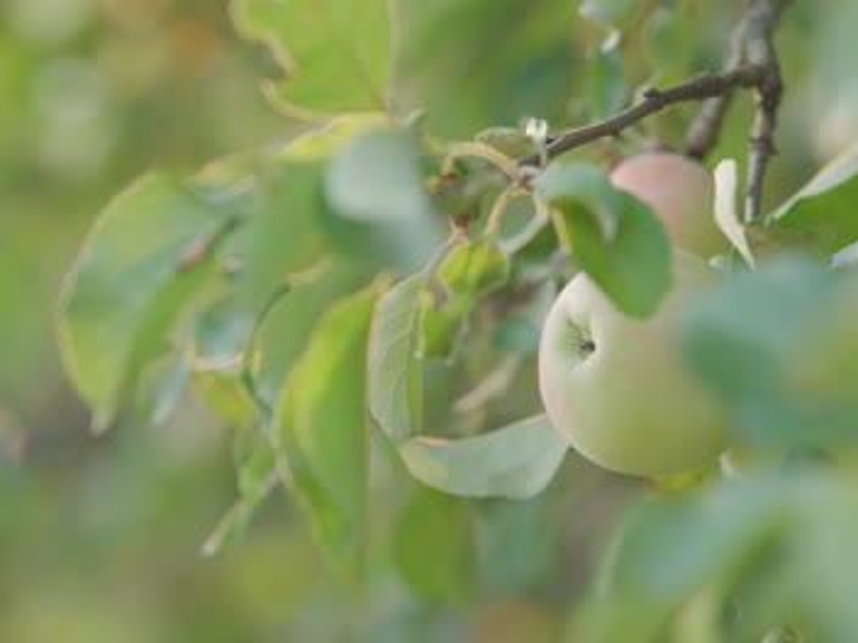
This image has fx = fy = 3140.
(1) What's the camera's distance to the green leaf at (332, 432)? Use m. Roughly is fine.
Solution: about 0.91 meters
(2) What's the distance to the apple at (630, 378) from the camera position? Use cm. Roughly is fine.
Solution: about 85 centimeters
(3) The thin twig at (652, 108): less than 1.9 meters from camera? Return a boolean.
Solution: true
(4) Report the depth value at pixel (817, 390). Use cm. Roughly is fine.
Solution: about 66 centimeters
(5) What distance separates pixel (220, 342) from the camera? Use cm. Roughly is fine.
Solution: about 104 centimeters
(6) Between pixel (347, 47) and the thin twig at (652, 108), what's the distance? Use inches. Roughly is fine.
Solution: about 4 inches
